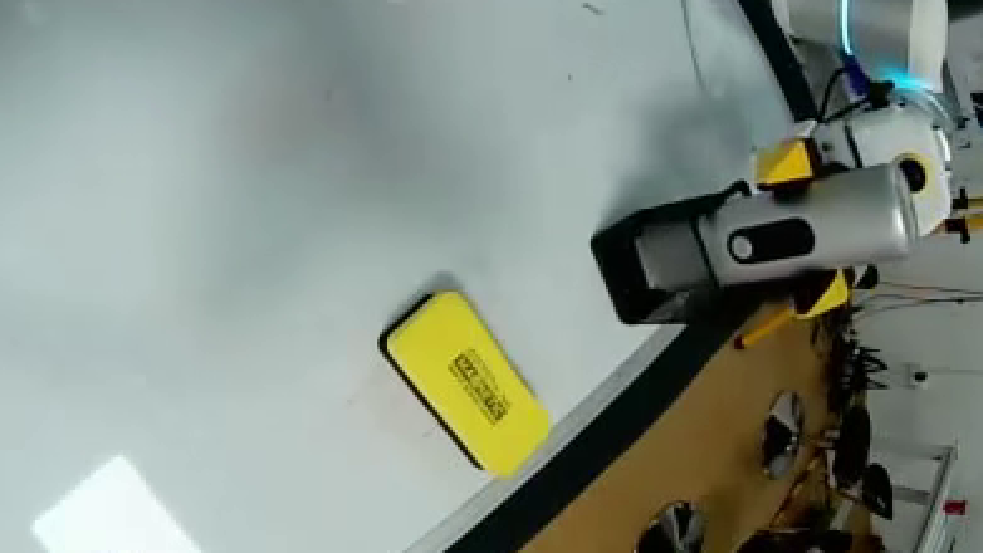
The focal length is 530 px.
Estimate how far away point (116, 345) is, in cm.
23.5
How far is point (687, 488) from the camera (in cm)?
158.1
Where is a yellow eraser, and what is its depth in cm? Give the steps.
Position in the image: (441, 348)
Opposite edges: (432, 414), (506, 357)
Size in the image = √((506 − 432)² + (414 − 357)²) = 93 px
Real size ≈ 5.3 cm
Distance from the camera = focal length × real size / size in the image = 530 × 5.3 / 93 = 30.2 cm
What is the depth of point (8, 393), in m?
0.208
